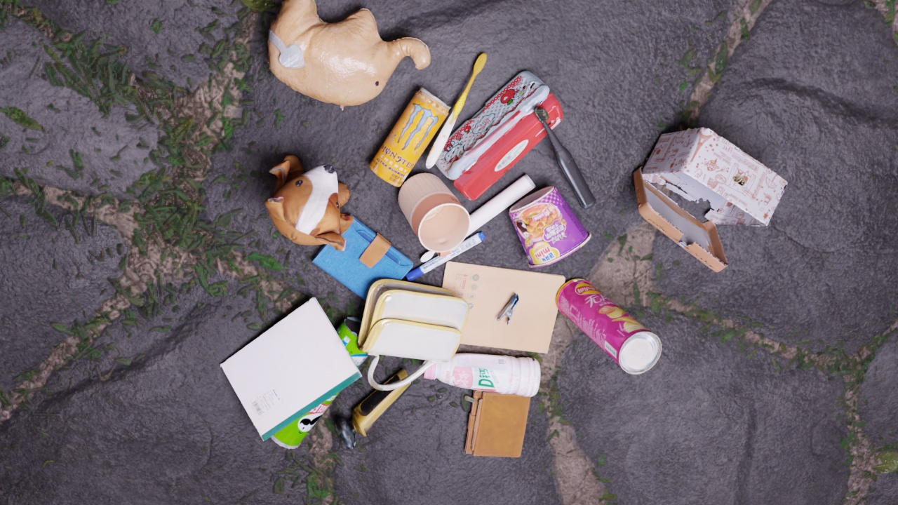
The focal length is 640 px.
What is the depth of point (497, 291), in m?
1.10
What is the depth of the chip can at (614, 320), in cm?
101.6
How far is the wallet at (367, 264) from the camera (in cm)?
103.7
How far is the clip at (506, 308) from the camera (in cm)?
108.8
